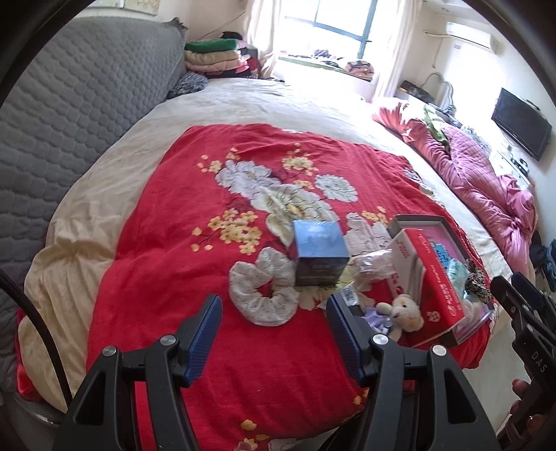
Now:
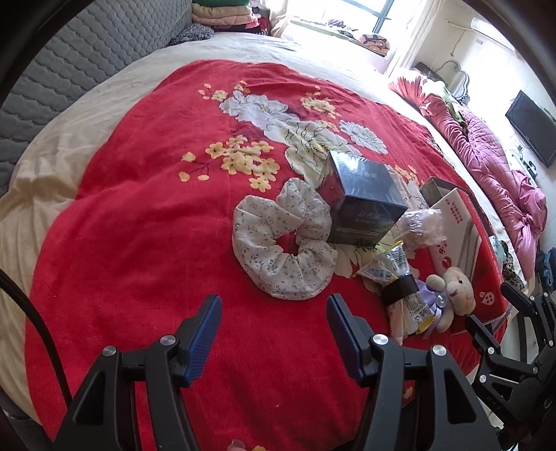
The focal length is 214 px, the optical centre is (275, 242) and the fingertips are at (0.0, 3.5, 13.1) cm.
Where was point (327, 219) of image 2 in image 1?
[291, 273]
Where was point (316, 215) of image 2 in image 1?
[282, 271]
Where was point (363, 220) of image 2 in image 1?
[317, 270]
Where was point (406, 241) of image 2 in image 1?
[360, 279]
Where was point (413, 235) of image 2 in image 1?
[363, 274]
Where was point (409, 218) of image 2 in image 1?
[361, 261]
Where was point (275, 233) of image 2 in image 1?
[256, 285]
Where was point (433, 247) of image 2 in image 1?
[388, 279]
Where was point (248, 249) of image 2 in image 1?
[239, 296]
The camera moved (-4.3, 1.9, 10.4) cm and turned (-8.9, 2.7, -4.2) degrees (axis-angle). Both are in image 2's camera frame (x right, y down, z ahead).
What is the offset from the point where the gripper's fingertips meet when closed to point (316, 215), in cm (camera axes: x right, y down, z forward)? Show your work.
Same point in image 1: (282, 271)
Lens distortion: small
Without the rotation = (282, 271) rotated by (8.9, -2.7, 4.2) degrees = (271, 238)
Shift in x = 271 - 316 = -45 px
Pixels from centre = 271 - 275 = -4 px
Depth = (focal length * move right - pixels from centre * move ahead) / shift = (214 * (-4.3) - (-4) * 10.4) / (-45) = (-920.2 - (-41.6)) / (-45) = -878.6 / (-45) = 19.5 cm
Right of the camera = (x - centre x) * depth / focal length = (316 - 275) * 19.5 / 214 = 3.7 cm
Down from the camera = (y - centre y) * depth / focal length = (215 - 242) * 19.5 / 214 = -2.5 cm
Offset = (right, down, depth) - fingertips = (3.7, -2.5, 19.5) - (0.0, 3.5, 13.1) = (3.7, -6.0, 6.4) cm
Between the fingers? no
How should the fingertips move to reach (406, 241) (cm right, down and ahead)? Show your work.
Same point in image 1: (360, 279)
Lens distortion: too large to triangulate
Depth by eye: about 22.1 cm
Right of the camera: about 15.6 cm
Down from the camera: about -0.1 cm
Offset = (right, down, depth) - fingertips = (15.6, -0.1, 22.1) - (0.0, 3.5, 13.1) = (15.6, -3.6, 9.0) cm
Between the fingers? no
